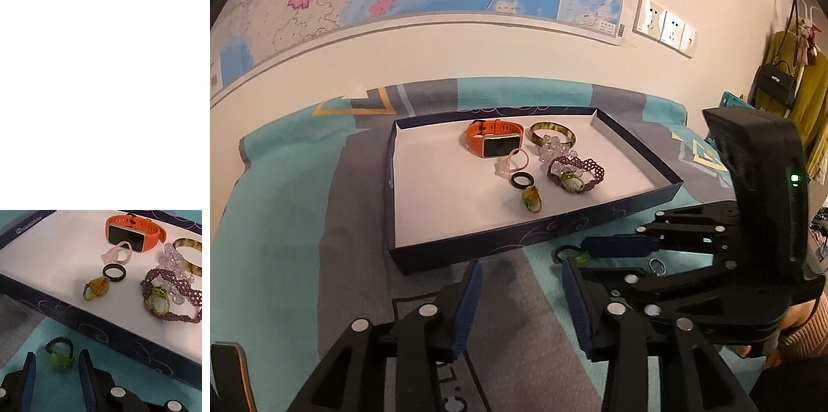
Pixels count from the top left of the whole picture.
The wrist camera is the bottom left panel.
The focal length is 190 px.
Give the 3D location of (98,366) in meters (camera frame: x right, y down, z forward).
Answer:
(-0.001, 0.037, 0.125)

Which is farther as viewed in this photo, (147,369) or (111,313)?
(111,313)

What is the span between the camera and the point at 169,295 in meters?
0.162

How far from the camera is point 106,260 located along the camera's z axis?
187 millimetres

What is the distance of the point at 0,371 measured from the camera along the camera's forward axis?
0.388ft

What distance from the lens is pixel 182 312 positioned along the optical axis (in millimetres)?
153

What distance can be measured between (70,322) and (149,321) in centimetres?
6.2

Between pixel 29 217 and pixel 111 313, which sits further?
pixel 29 217

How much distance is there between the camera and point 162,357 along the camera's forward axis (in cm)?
10.7

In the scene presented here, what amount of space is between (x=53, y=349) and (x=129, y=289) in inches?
3.28

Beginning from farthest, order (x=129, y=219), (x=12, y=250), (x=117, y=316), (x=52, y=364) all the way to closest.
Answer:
(x=129, y=219) > (x=12, y=250) > (x=117, y=316) > (x=52, y=364)

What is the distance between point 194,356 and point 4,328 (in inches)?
5.99

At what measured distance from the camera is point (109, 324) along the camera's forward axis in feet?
0.360

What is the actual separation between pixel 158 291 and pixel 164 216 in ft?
0.405

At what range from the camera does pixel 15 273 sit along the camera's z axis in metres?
0.178

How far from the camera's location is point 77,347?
5.24 inches

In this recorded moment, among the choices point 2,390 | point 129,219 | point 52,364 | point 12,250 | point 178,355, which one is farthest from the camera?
point 129,219

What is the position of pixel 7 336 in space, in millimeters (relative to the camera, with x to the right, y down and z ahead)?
(-73, 21, 136)

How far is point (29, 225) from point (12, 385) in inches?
7.71

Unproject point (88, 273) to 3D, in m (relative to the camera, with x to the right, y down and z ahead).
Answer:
(-0.011, -0.035, 0.178)

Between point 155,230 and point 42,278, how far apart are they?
14.7 cm

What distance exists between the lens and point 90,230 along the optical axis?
0.229 meters

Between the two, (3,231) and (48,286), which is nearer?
(48,286)
